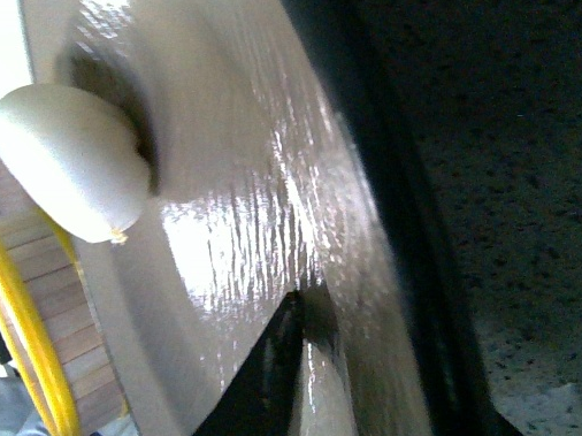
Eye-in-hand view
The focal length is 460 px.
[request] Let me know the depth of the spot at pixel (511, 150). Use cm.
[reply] 8 cm
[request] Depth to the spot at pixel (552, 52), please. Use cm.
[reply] 7 cm
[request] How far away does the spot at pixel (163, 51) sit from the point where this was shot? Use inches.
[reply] 4 in
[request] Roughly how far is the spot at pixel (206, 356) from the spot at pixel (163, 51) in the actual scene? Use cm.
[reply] 10 cm
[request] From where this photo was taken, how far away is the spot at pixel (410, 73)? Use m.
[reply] 0.09 m
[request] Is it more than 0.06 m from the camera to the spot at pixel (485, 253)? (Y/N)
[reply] Y
